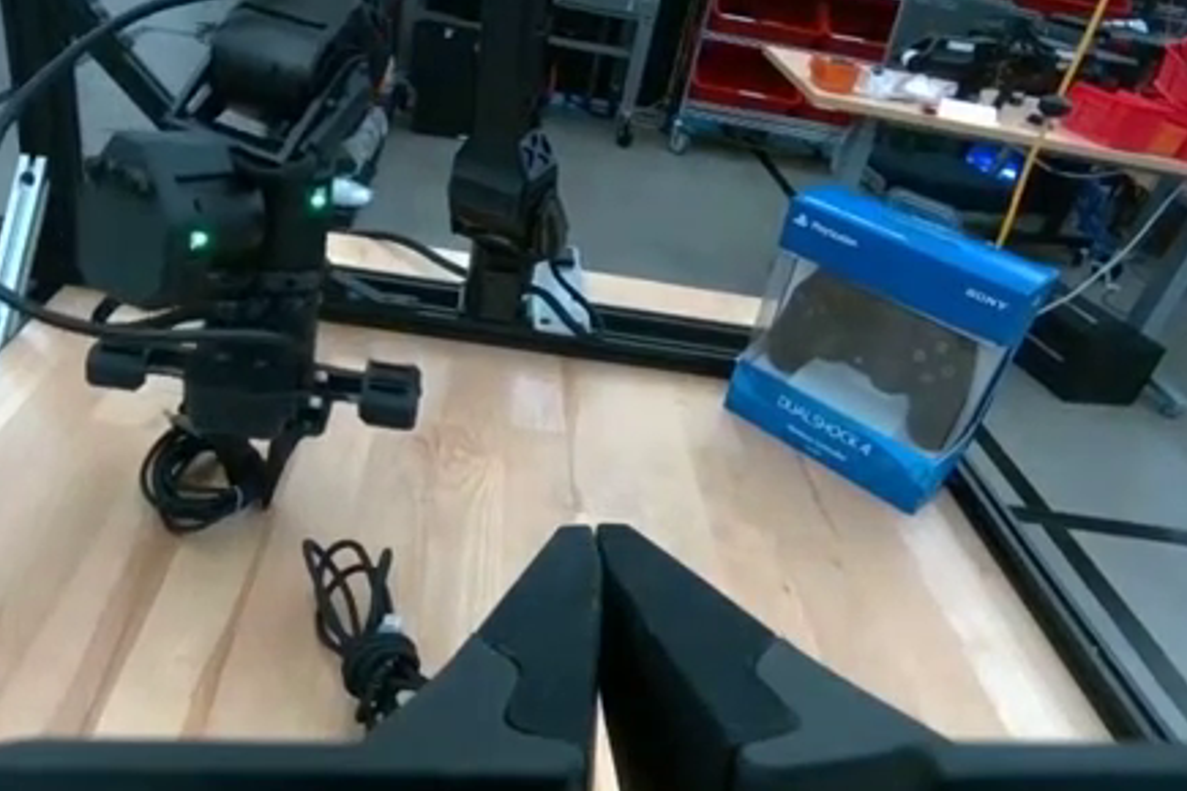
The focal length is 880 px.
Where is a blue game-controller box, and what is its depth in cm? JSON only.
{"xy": [896, 306], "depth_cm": 60.6}
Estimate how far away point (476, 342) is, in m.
0.750
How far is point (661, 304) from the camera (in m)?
0.842
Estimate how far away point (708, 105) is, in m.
4.224
